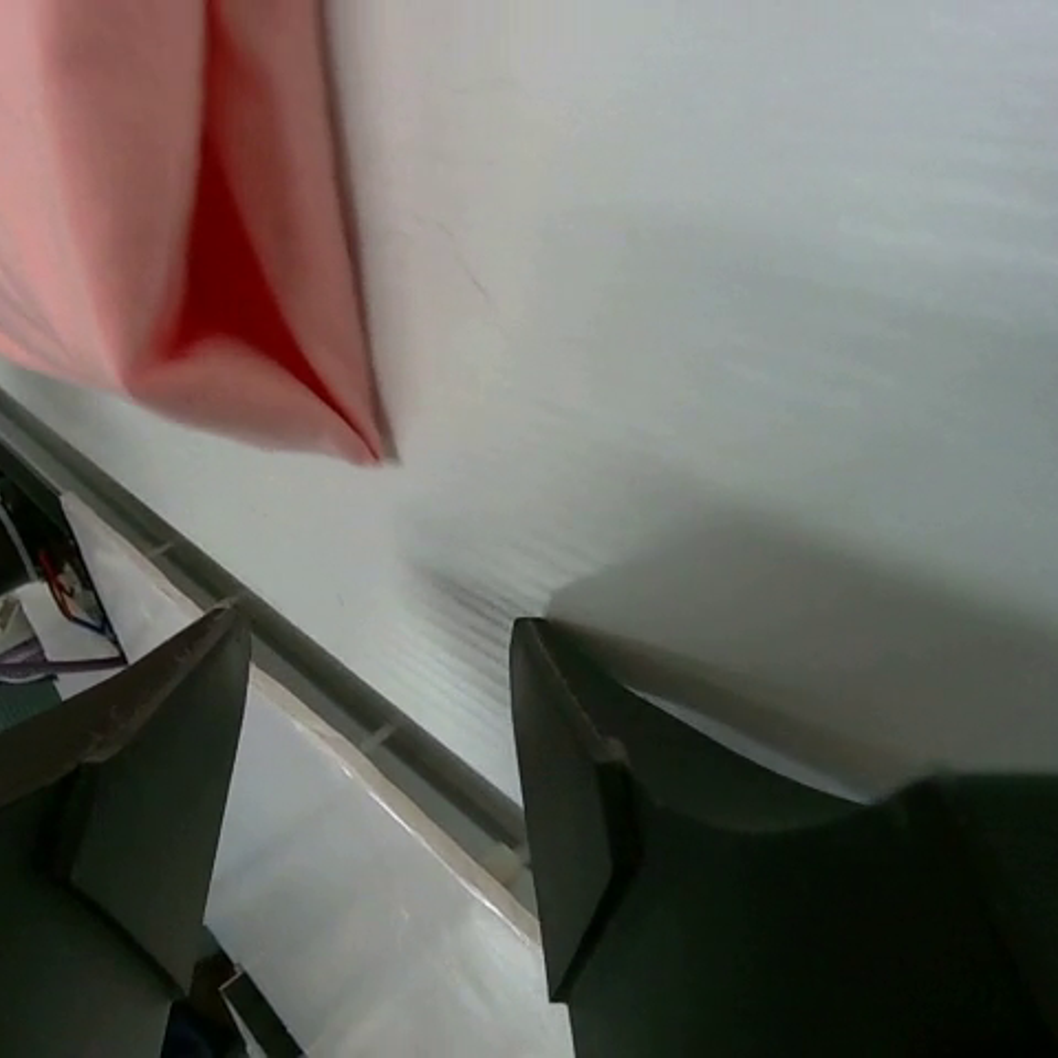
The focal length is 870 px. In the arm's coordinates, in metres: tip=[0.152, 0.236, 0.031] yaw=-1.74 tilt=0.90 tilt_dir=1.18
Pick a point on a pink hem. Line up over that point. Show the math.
Pink hem: at (84, 199)
Spot straight below the gripper: (474, 582)
Gap right in the image ≈ -0.051 m
Gap up in the image ≈ 0.063 m
Image right, in the arm's axes = (cos(yaw), sin(yaw)) = (cos(-1.74), sin(-1.74)) = (-0.168, -0.986)
Image up, in the arm's axes = (-sin(yaw), cos(yaw)) = (0.986, -0.168)
Move = gap right × image right + gap up × image up = -0.051 × (-0.168, -0.986) + 0.063 × (0.986, -0.168) = (0.071, 0.040) m
Goal = tip + move = (0.152, 0.236) + (0.071, 0.040) = (0.223, 0.276) m
Distance to move = √(0.071² + 0.040²) = 0.081 m
Lined up before moving (within 0.02 m)? 0.081 ≥ 0.02, so no
